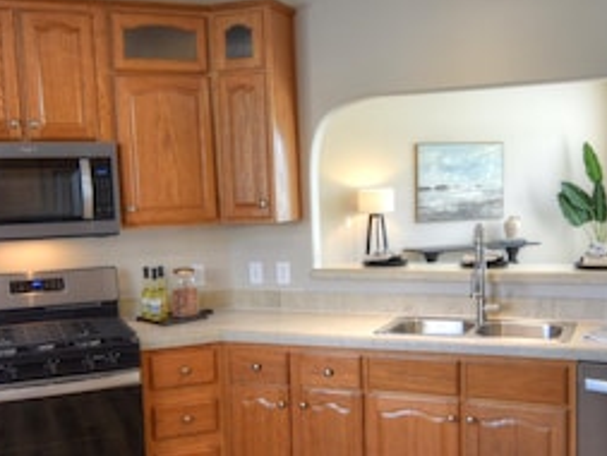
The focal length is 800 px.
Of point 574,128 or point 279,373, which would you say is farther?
point 574,128

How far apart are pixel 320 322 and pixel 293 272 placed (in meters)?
0.46

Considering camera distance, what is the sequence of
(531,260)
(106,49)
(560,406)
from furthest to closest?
(531,260) > (106,49) > (560,406)

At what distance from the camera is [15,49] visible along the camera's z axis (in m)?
3.47

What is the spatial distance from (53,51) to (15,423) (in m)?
1.59

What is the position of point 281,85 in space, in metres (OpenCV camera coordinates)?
(-0.10, -0.67, 3.78)

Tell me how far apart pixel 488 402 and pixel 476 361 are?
17 centimetres

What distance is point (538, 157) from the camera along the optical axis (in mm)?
7806

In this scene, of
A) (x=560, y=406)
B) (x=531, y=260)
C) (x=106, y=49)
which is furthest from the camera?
(x=531, y=260)

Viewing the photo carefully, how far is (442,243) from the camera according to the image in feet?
24.2

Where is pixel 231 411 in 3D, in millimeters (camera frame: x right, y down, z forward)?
(-326, 837, 3593)

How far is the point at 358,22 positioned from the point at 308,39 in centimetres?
26

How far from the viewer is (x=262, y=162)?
3770 mm

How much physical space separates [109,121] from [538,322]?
213 centimetres

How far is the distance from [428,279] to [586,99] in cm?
509

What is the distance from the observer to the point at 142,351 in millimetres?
3458

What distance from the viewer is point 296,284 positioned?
4035 mm

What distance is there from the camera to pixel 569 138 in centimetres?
801

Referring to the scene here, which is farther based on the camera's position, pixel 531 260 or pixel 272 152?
pixel 531 260

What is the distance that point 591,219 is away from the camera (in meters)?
6.85

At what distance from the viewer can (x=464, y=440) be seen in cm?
318

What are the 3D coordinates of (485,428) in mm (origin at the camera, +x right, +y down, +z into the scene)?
(729, 802, 3141)

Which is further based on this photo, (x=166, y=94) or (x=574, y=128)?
(x=574, y=128)
